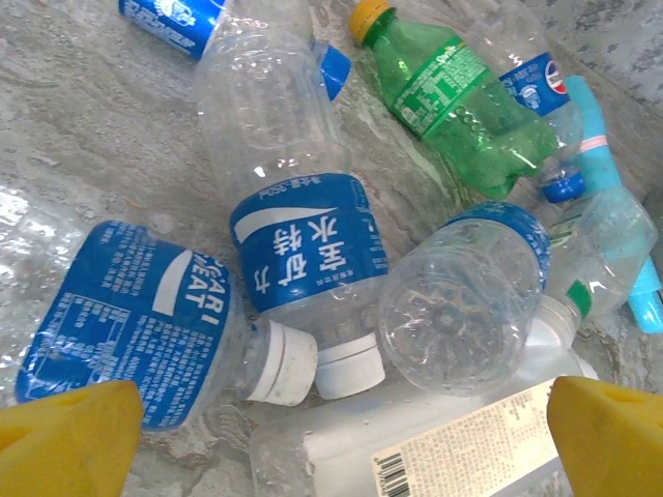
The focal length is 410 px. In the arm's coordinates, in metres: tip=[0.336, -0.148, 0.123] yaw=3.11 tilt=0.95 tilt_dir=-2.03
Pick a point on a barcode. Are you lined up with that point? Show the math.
Barcode: pixel (392, 465)
Spot straight below the gripper: (246, 406)
Offset right in the image ≈ 0.049 m
Offset up in the image ≈ -0.019 m
Image right, in the arm's axes = (cos(yaw), sin(yaw)) = (cos(3.11), sin(3.11)) = (-1.000, 0.032)
Image up, in the arm's axes = (-sin(yaw), cos(yaw)) = (-0.032, -1.000)
Move = offset right × image right + offset up × image up = 0.049 × (-1.000, 0.032) + (-0.019) × (-0.032, -1.000) = (-0.048, 0.021) m
Goal = tip + move = (0.336, -0.148) + (-0.048, 0.021) = (0.288, -0.127) m
Length of the move = √((-0.048)² + 0.021²) = 0.052 m
Lined up (within 0.02 m)? 0.052 ≥ 0.02, so no
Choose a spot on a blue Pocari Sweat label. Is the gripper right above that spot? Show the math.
Blue Pocari Sweat label: pixel (139, 310)
Spot straight below the gripper: (246, 406)
Offset right in the image ≈ -0.043 m
Offset up in the image ≈ 0.025 m
Image right, in the arm's axes = (cos(yaw), sin(yaw)) = (cos(3.11), sin(3.11)) = (-1.000, 0.032)
Image up, in the arm's axes = (-sin(yaw), cos(yaw)) = (-0.032, -1.000)
Move = offset right × image right + offset up × image up = -0.043 × (-1.000, 0.032) + 0.025 × (-0.032, -1.000) = (0.042, -0.026) m
Goal = tip + move = (0.336, -0.148) + (0.042, -0.026) = (0.378, -0.174) m
Length of the move = √(0.042² + (-0.026)²) = 0.049 m
Lined up (within 0.02 m)? 0.049 ≥ 0.02, so no
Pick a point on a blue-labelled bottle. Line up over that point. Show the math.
Blue-labelled bottle: pixel (303, 222)
Spot straight below the gripper: (246, 406)
Offset right in the image ≈ 0.008 m
Offset up in the image ≈ 0.066 m
Image right, in the arm's axes = (cos(yaw), sin(yaw)) = (cos(3.11), sin(3.11)) = (-1.000, 0.032)
Image up, in the arm's axes = (-sin(yaw), cos(yaw)) = (-0.032, -1.000)
Move = offset right × image right + offset up × image up = 0.008 × (-1.000, 0.032) + 0.066 × (-0.032, -1.000) = (-0.010, -0.066) m
Goal = tip + move = (0.336, -0.148) + (-0.010, -0.066) = (0.326, -0.214) m
Length of the move = √((-0.010)² + (-0.066)²) = 0.067 m
Lined up to begin with (within 0.02 m)? 0.067 ≥ 0.02, so no
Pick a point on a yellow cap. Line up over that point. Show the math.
Yellow cap: pixel (367, 16)
Spot straight below the gripper: (246, 406)
Offset right in the image ≈ 0.059 m
Offset up in the image ≈ 0.239 m
Image right, in the arm's axes = (cos(yaw), sin(yaw)) = (cos(3.11), sin(3.11)) = (-1.000, 0.032)
Image up, in the arm's axes = (-sin(yaw), cos(yaw)) = (-0.032, -1.000)
Move = offset right × image right + offset up × image up = 0.059 × (-1.000, 0.032) + 0.239 × (-0.032, -1.000) = (-0.067, -0.237) m
Goal = tip + move = (0.336, -0.148) + (-0.067, -0.237) = (0.269, -0.385) m
Length of the move = √((-0.067)² + (-0.237)²) = 0.246 m
Lined up to begin with (within 0.02 m)? 0.246 ≥ 0.02, so no
